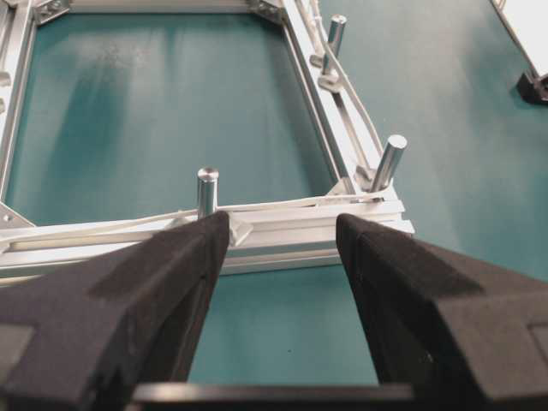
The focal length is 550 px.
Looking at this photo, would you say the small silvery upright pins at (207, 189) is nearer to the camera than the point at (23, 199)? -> Yes
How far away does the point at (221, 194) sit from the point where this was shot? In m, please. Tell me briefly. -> The camera sees the point at (221, 194) at a depth of 0.414 m.
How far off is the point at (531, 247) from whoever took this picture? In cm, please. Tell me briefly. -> The z-distance from the camera to the point at (531, 247) is 41.0 cm.
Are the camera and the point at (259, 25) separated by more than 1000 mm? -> No
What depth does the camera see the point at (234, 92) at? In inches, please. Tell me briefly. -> From the lens, the point at (234, 92) is about 19.7 in away.
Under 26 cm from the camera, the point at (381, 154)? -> No
